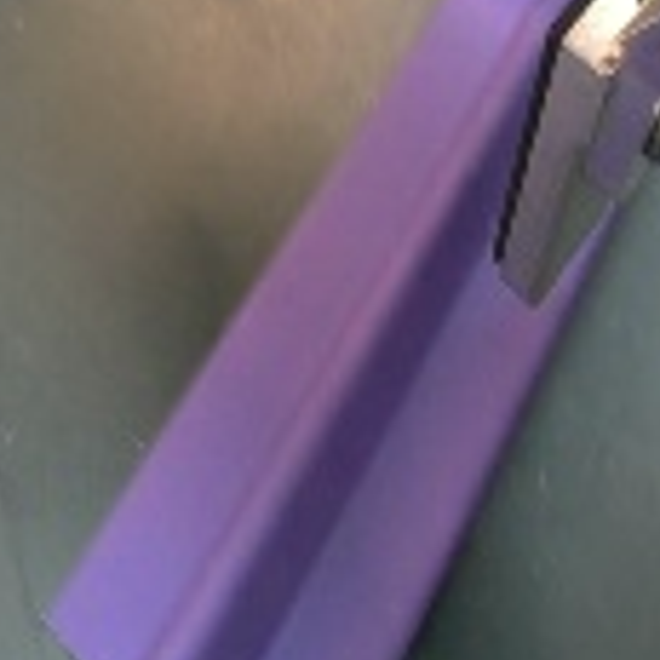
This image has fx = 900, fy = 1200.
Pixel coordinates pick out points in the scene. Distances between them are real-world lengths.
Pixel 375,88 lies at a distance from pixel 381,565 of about 9.1 cm.
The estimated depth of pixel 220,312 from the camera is 17.6 cm.
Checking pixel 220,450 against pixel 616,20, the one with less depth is pixel 616,20.
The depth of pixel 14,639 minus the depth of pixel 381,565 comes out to 2.2 cm.
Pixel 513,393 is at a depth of 14.2 cm.
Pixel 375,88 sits 19.6 cm from the camera.
